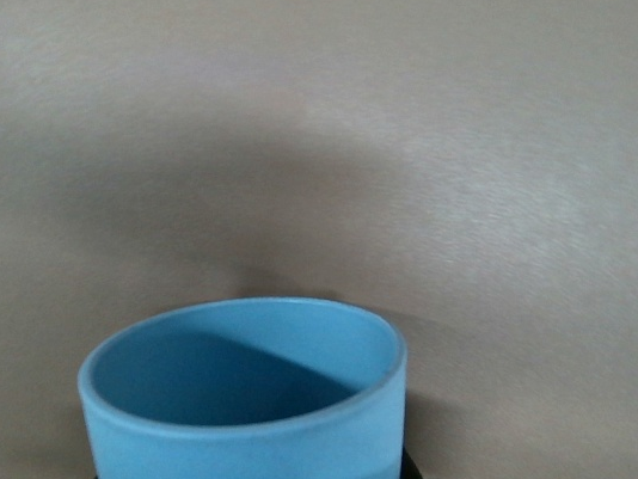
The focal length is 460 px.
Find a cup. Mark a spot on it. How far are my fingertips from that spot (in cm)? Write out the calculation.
Where the fingertips would meet: pixel (266, 446), depth ~ 16.4 cm
Cup: pixel (246, 461), depth ~ 8.2 cm
Ahead = object depth - fingertip depth = 8.2 - 16.4 = -8.2 cm
Right of the fingertips ~ 0.2 cm
Down from the fingertips ~ -2.7 cm
Distance = sqrt(ahead**2 + right**2 + down**2) = sqrt((-8.2)**2 + 0.2**2 + (-2.7)**2) = 8.6 cm
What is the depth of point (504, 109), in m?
0.132
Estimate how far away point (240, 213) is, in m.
0.145
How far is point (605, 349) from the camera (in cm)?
14.2
